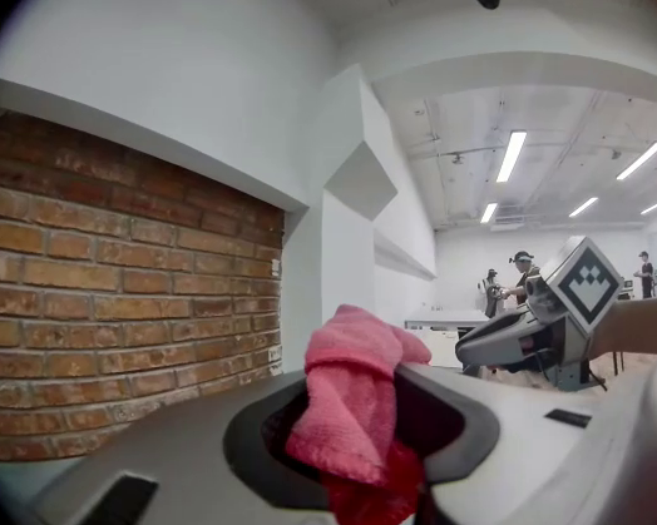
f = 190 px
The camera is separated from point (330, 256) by 628 mm.
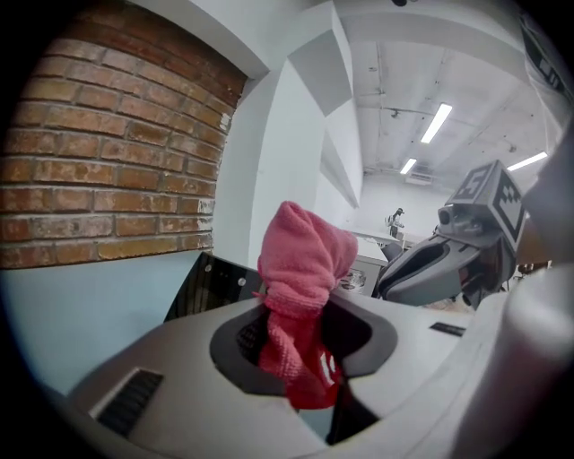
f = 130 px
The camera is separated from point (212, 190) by 405 mm.
